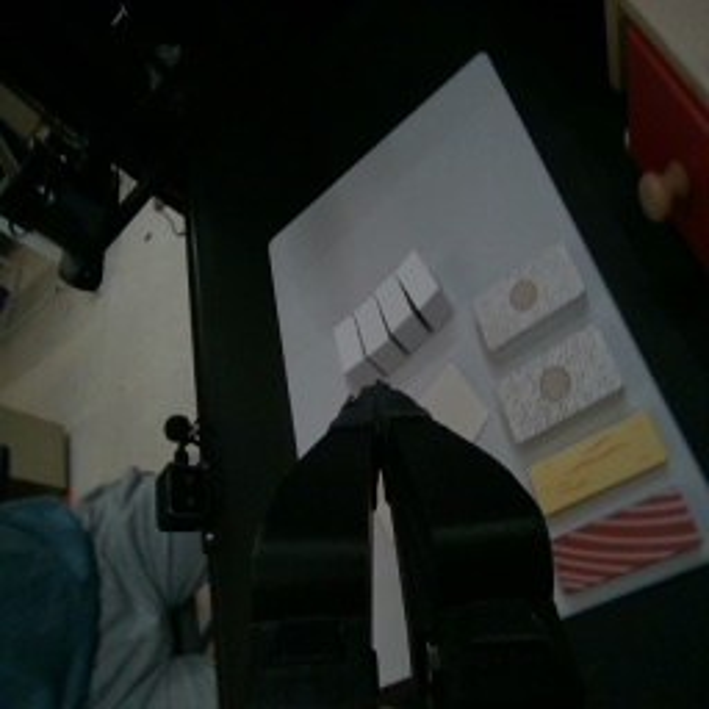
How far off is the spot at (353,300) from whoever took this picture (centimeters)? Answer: 41.9cm
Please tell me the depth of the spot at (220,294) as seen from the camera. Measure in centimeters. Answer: 52.3cm
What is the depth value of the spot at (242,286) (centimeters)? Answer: 50.9cm
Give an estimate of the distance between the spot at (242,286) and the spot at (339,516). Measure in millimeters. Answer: 456mm
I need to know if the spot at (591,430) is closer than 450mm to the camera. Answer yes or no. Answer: yes
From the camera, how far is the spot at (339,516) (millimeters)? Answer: 79mm
